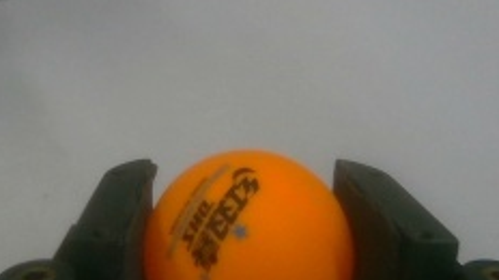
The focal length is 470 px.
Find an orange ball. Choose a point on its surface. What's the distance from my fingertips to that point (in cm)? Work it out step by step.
Where the fingertips would meet: at (238, 192), depth ~ 11.2 cm
Orange ball: at (248, 233), depth ~ 7.4 cm
Ahead = object depth - fingertip depth = 7.4 - 11.2 = -3.8 cm
Right of the fingertips ~ -0.1 cm
Down from the fingertips ~ 0.4 cm
Total distance = sqrt(ahead**2 + right**2 + down**2) = sqrt((-3.8)**2 + (-0.1)**2 + 0.4**2) = 3.8 cm
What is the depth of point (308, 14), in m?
0.28
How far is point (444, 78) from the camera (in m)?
0.25
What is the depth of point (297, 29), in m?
0.27
